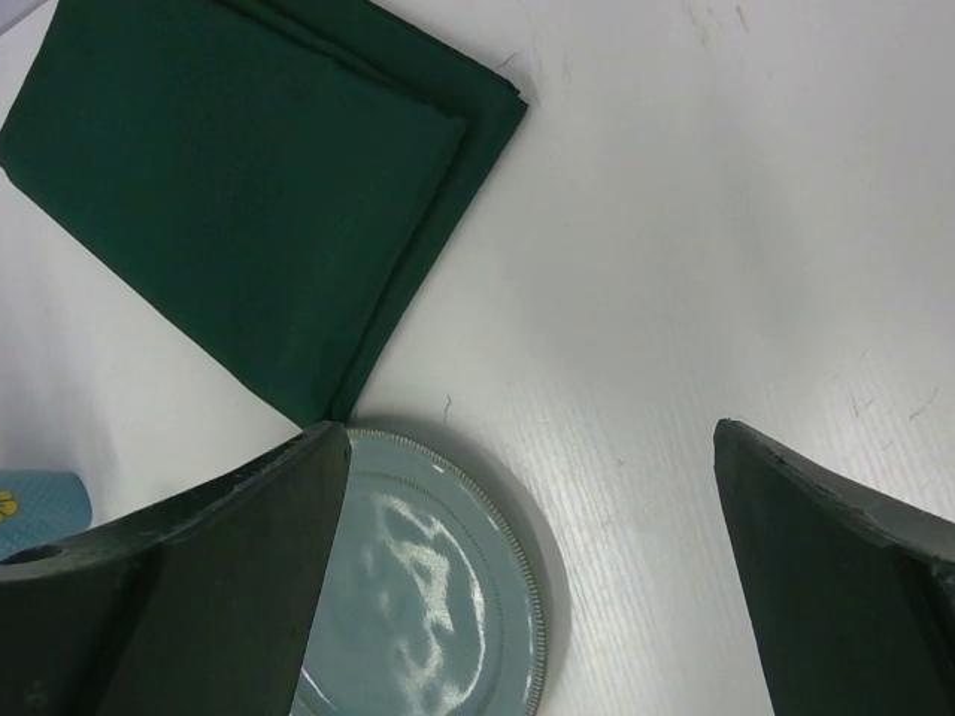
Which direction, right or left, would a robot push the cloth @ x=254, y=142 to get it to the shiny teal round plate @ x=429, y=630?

right

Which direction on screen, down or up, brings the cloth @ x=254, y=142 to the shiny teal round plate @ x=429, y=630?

down

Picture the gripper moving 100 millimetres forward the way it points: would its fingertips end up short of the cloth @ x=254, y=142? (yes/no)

Yes

